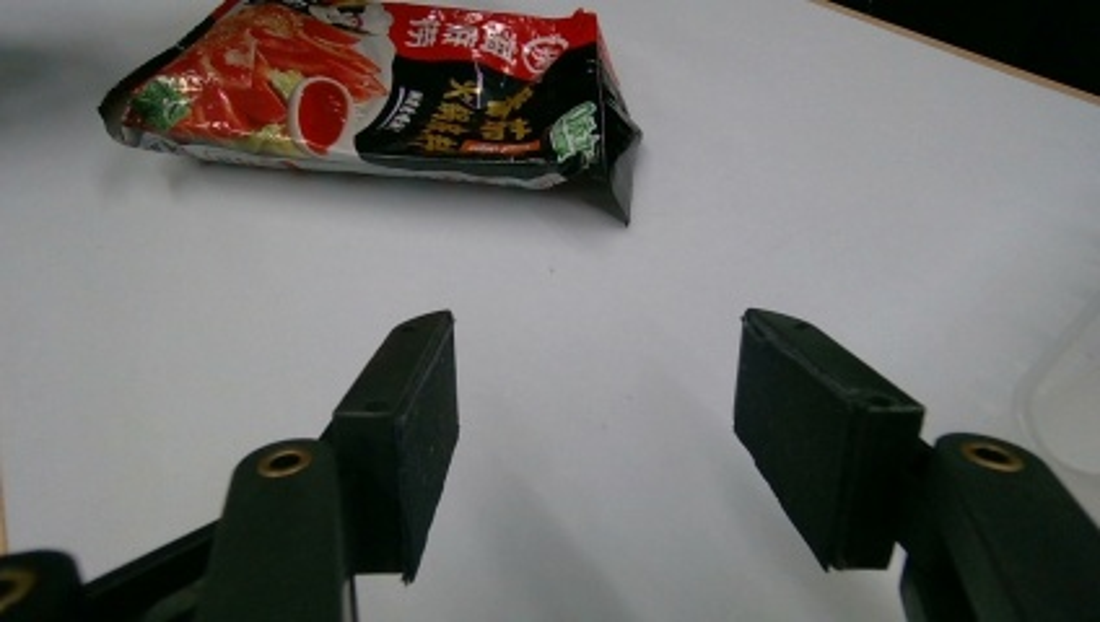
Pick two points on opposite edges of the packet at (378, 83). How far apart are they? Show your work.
Physical size ≈ 21.2 cm
Edges: (166, 51), (635, 122)
Size in pixels = √((635 − 166)² + (122 − 51)²) = 474 px
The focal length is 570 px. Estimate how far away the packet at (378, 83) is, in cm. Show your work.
Distance from the camera = focal length × physical size / size in pixels = 570 × 21.2 / 474 = 25.5 cm
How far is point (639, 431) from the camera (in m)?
0.16
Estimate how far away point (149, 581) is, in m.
0.06
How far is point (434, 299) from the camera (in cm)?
19.7
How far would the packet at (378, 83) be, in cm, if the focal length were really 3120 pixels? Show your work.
Distance from the camera = focal length × physical size / size in pixels = 3120 × 21.2 / 474 = 139.5 cm
